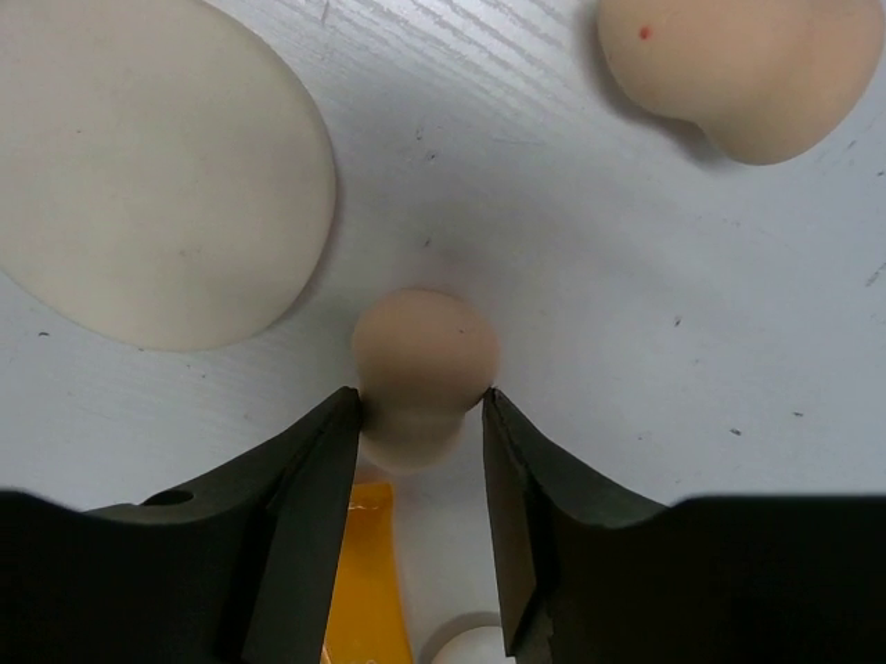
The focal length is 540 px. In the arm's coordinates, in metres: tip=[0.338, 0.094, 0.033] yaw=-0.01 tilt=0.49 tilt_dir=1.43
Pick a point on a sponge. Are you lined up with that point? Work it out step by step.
Sponge: pixel (422, 367)
Going straight down, the gripper lands at: (420, 400)
Offset right in the picture ~ 0.001 m
Offset up in the picture ~ 0.017 m
Picture right, in the arm's axes = (cos(yaw), sin(yaw)) = (cos(-0.01), sin(-0.01)) = (1.000, -0.010)
Picture up, in the arm's axes = (-sin(yaw), cos(yaw)) = (0.010, 1.000)
Move = offset right * picture right + offset up * picture up = 0.001 * (1.000, -0.010) + 0.017 * (0.010, 1.000) = (0.001, 0.017) m
New position = tip + move = (0.338, 0.094) + (0.001, 0.017) = (0.339, 0.111) m
Length of the move = sqrt(0.001**2 + 0.017**2) = 0.017 m
Lined up (within 0.02 m)? 0.017 < 0.02, so yes
